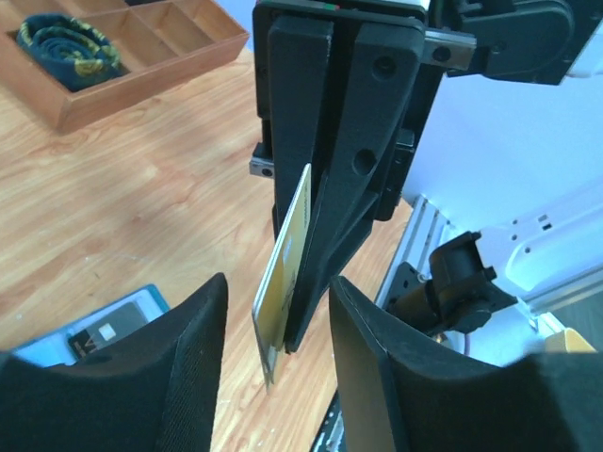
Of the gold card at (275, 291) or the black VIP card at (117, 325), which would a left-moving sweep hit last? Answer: the black VIP card
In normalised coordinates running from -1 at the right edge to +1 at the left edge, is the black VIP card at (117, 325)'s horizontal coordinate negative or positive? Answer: positive
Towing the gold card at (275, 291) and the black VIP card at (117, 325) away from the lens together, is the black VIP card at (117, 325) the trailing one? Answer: no
